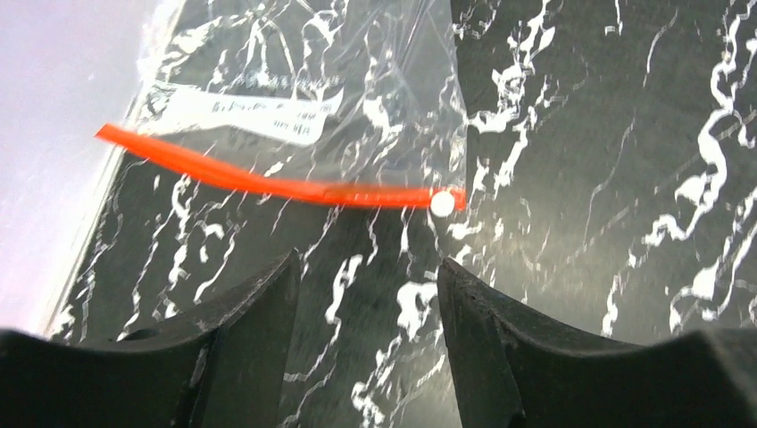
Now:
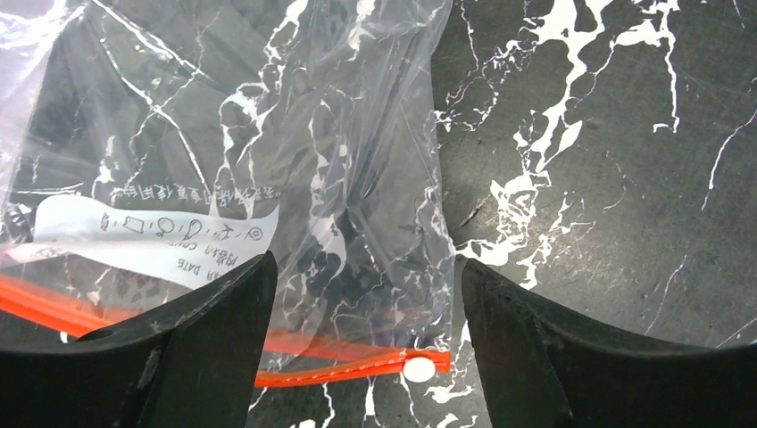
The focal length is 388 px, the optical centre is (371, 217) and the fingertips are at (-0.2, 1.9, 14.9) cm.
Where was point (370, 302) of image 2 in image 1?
[406, 160]
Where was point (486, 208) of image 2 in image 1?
[489, 90]
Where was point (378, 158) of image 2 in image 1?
[412, 56]
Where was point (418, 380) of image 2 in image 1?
[441, 214]
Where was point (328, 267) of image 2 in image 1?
[376, 136]
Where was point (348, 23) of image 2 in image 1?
out of view
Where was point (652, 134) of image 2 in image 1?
[604, 35]
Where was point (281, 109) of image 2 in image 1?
[345, 27]
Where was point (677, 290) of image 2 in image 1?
[630, 145]
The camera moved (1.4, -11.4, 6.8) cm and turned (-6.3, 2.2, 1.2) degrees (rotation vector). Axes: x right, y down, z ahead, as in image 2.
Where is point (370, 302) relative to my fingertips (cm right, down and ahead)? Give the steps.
Match in image 1: (406, 160)
Lens distortion: small
Without the rotation = (406, 160) rotated by (6.3, -2.2, -1.2) degrees = (390, 115)
Parallax in y = 115 − 302 = -187 px
Pixels from centre = 115 − 217 = -102 px
Depth = (focal length × move down − pixels from centre × move ahead) / parallax = (388 × (-11.4) − (-102) × 6.8) / (-187) = (-4423.2 − (-693.6)) / (-187) = -3729.6 / (-187) = 19.9 cm
Right of the camera = (x − centre x) × depth / focal length = (370 − 371) × 19.9 / 388 = -0.1 cm
Down from the camera = (y − centre y) × depth / focal length = (302 − 217) × 19.9 / 388 = 4.4 cm
From the fingertips = (right, down, depth) − fingertips = (-0.1, 4.4, 19.9) − (-0.2, 1.9, 14.9) = (0.1, 2.5, 5.0) cm
Would closing now pinch that exact spot? no
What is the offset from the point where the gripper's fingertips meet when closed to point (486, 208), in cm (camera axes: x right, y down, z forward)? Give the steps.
Match in image 1: (489, 90)
Lens distortion: small
Without the rotation = (489, 90) rotated by (6.3, -2.2, -1.2) degrees = (474, 40)
Parallax in y = 40 − 208 = -168 px
Pixels from centre = 40 − 217 = -177 px
Depth = (focal length × move down − pixels from centre × move ahead) / parallax = (388 × (-11.4) − (-177) × 6.8) / (-168) = (-4423.2 − (-1203.6)) / (-168) = -3219.6 / (-168) = 19.2 cm
Right of the camera = (x − centre x) × depth / focal length = (486 − 371) × 19.2 / 388 = 5.7 cm
Down from the camera = (y − centre y) × depth / focal length = (208 − 217) × 19.2 / 388 = -0.4 cm
From the fingertips = (right, down, depth) − fingertips = (5.7, -0.4, 19.2) − (-0.2, 1.9, 14.9) = (5.9, -2.3, 4.3) cm
Would closing now pinch that exact spot? no
